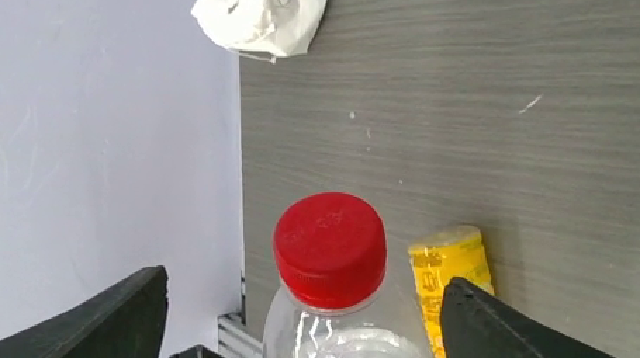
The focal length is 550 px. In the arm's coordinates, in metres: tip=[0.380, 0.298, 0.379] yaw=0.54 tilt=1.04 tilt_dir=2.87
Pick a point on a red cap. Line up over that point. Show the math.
Red cap: at (329, 244)
Spot straight below the gripper: (301, 283)
Offset right in the picture ~ 0.004 m
Offset up in the picture ~ 0.010 m
Picture right, in the arm's axes = (cos(yaw), sin(yaw)) = (cos(0.54), sin(0.54)) = (0.858, 0.514)
Picture up, in the arm's axes = (-sin(yaw), cos(yaw)) = (-0.514, 0.858)
Move = offset right * picture right + offset up * picture up = 0.004 * (0.858, 0.514) + 0.010 * (-0.514, 0.858) = (-0.002, 0.011) m
Target = tip + move = (0.380, 0.298) + (-0.002, 0.011) = (0.378, 0.309) m
Length of the move = sqrt((-0.002)**2 + 0.011**2) = 0.011 m
Lined up already (within 0.02 m)? 0.011 < 0.02, so yes
